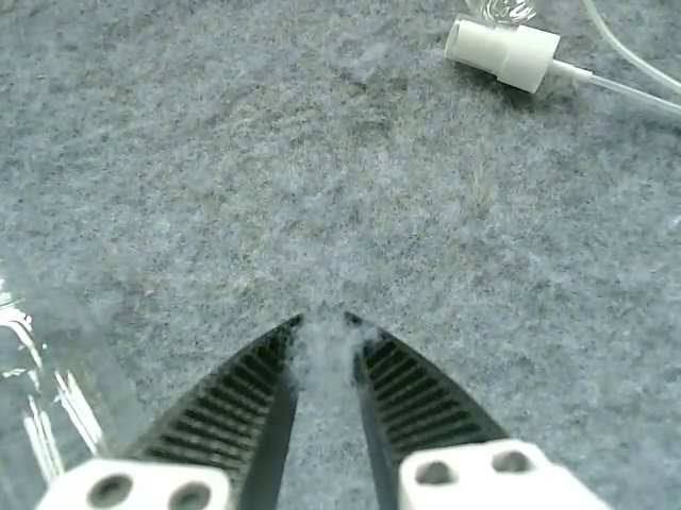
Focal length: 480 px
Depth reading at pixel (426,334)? Looking through the camera, pixel (426,334) is about 17.1 centimetres away.
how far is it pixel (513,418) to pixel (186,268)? From pixel (513,418) to pixel (186,268) it is 12.7 centimetres.
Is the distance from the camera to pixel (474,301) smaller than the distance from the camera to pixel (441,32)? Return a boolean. True
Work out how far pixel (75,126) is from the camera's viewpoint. Pixel (75,126) has a depth from the camera of 19.8 centimetres.
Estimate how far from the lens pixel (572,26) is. The distance from the camera to pixel (572,26) is 21.6 centimetres.
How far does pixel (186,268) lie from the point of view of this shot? The depth of pixel (186,268) is 17.8 centimetres.
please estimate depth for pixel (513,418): The image puts pixel (513,418) at a depth of 16.2 centimetres.
